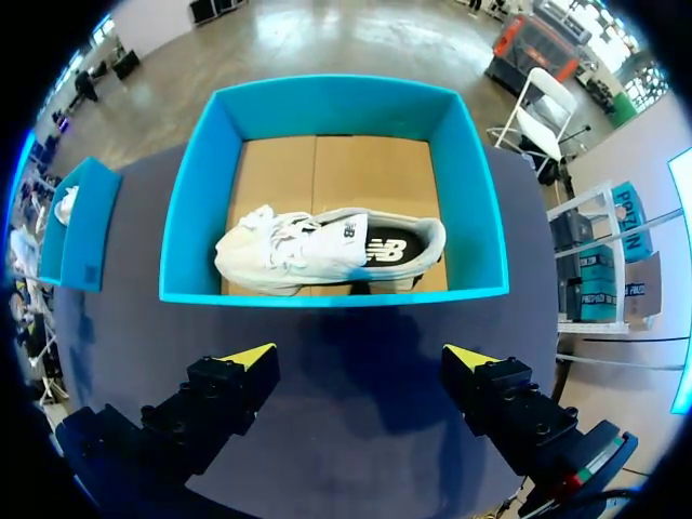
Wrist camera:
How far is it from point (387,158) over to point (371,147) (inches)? 1.4
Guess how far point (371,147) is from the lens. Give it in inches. 14.3
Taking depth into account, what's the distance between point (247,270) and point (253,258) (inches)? 0.7
